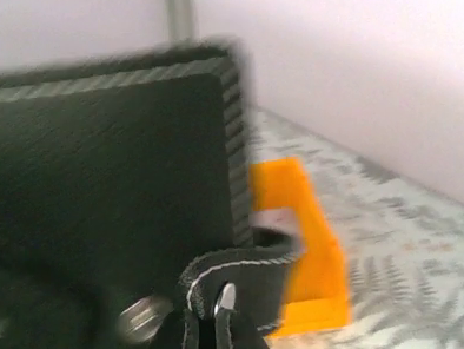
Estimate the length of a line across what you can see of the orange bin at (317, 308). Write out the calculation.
Real span ≈ 18.2 cm
Opposite edges: (290, 159), (312, 330)
Apparent span = √((312 - 290)² + (330 - 159)²) = 172 px
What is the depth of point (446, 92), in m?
0.54
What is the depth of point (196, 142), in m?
0.08
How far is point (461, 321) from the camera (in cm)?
49.8
